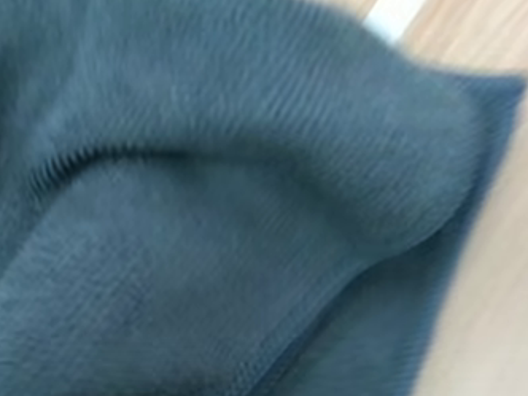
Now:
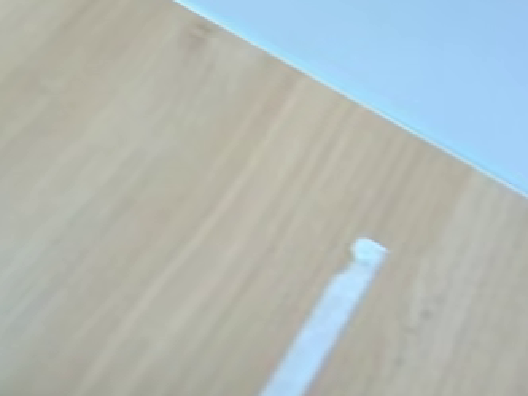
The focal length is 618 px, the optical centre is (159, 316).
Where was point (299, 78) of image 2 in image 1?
out of view
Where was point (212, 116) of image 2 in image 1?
out of view
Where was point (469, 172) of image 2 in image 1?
out of view
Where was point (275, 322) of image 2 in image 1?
out of view
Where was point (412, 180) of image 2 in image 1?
out of view
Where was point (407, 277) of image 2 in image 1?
out of view
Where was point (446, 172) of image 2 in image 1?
out of view
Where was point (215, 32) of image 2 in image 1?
out of view
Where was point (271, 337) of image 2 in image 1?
out of view
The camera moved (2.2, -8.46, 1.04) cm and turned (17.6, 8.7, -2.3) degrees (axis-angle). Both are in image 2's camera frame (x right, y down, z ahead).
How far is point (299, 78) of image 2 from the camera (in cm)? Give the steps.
In image 1: out of view, so can't triangulate
Depth ≈ 26.2 cm
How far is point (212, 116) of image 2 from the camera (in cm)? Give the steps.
In image 1: out of view, so can't triangulate
Depth ≈ 25.3 cm
